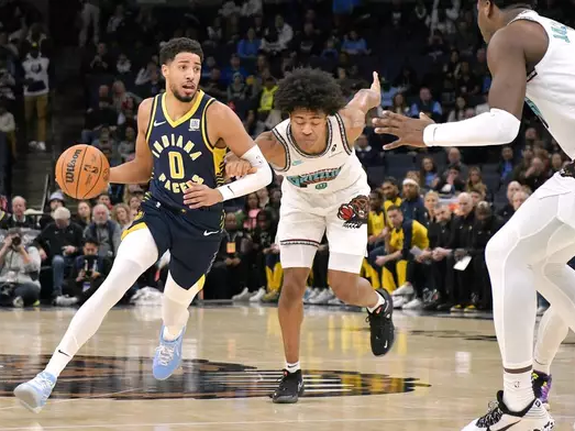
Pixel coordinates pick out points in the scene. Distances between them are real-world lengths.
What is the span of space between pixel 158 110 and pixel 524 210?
2674 mm

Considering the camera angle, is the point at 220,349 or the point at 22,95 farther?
the point at 22,95

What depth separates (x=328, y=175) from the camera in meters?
6.98

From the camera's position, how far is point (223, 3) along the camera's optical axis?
2426cm

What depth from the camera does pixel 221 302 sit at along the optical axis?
1691 centimetres

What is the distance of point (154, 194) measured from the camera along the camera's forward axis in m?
6.78

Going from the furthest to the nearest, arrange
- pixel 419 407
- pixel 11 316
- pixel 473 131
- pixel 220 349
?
pixel 11 316
pixel 220 349
pixel 419 407
pixel 473 131

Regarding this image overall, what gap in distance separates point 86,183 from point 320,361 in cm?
259

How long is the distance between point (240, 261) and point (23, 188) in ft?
18.4

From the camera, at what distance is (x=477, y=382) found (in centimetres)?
731

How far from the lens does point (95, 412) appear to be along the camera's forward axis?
19.2 feet

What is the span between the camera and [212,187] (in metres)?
6.82

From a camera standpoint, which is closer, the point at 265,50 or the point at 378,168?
the point at 378,168

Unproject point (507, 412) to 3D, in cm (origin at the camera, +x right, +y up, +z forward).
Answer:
(92, -83, 490)

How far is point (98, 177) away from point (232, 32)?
55.9 ft

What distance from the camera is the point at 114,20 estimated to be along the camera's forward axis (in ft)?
79.0

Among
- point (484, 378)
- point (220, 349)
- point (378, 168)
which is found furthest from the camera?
point (378, 168)

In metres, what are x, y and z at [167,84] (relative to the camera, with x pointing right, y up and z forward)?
(-0.70, 0.77, 6.88)

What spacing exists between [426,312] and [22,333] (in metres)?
5.54

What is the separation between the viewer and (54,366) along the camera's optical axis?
5994 mm

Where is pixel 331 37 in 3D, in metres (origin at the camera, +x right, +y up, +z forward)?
(0.83, 3.36, 22.19)

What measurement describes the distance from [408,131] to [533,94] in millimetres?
566
